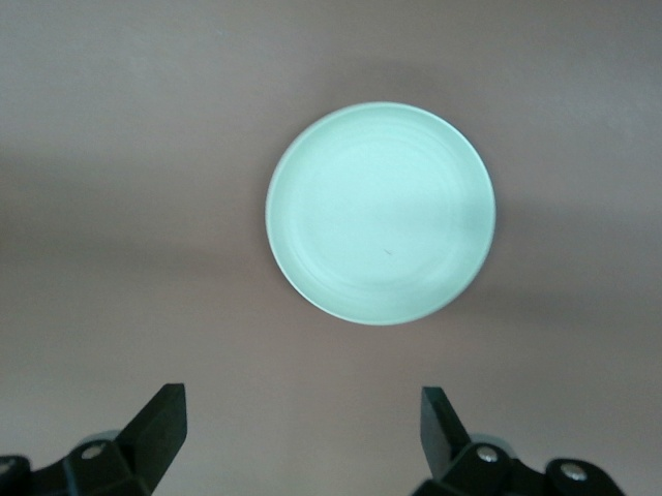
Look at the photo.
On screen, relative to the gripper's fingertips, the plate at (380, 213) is higher.
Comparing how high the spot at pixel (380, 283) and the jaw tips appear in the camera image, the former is higher.
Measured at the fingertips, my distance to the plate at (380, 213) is 27.6 cm.
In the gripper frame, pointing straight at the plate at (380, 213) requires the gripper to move up.
